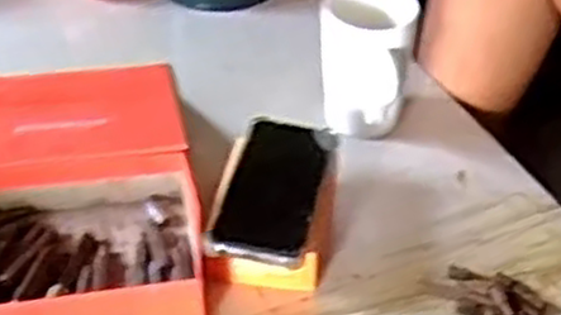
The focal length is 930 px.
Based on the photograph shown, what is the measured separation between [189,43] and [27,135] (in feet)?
0.94

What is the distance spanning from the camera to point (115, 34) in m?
1.05

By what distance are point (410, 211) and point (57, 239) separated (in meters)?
0.29

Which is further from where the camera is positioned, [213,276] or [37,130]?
[37,130]

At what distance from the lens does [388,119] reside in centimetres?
84.1

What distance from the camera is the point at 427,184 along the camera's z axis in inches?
32.40

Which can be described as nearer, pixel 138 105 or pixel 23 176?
pixel 23 176

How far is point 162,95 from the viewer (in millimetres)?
898

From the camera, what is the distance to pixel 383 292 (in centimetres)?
72.8

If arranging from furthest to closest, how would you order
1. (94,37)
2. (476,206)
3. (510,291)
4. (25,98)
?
(94,37)
(25,98)
(476,206)
(510,291)

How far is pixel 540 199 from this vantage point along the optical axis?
81.6 cm

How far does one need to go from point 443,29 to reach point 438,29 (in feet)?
0.04

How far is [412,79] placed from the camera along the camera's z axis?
0.93 m

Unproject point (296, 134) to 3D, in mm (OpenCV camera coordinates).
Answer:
(15, -19, 800)

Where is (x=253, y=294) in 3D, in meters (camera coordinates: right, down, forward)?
(-0.021, 0.109, 0.743)

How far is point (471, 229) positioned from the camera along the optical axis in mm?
773

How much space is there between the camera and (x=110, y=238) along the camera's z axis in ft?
2.52

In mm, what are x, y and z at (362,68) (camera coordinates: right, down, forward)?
(73, -78, 825)

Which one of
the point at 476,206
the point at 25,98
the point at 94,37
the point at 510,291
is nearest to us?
the point at 510,291

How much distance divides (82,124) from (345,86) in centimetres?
23.0

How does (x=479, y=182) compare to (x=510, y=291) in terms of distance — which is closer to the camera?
(x=510, y=291)

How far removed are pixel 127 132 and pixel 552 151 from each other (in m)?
0.71

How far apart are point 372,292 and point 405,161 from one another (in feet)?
0.52
